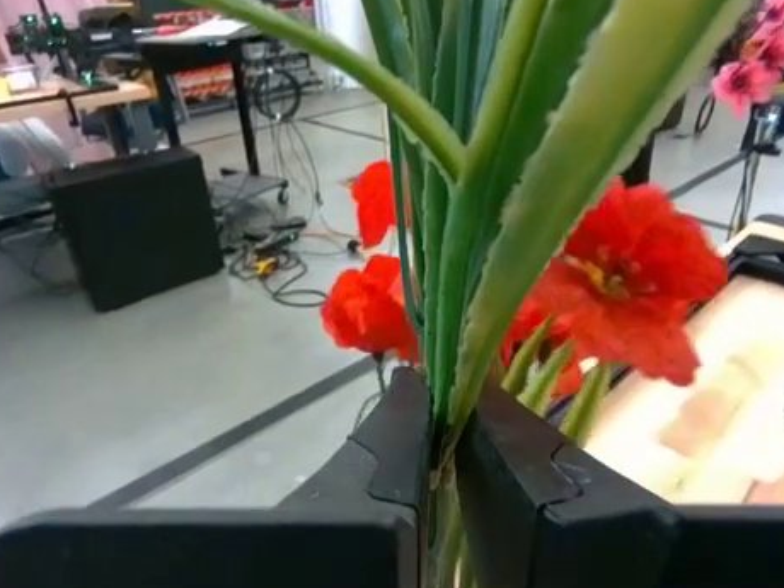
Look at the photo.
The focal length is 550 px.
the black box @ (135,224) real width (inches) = 23.6
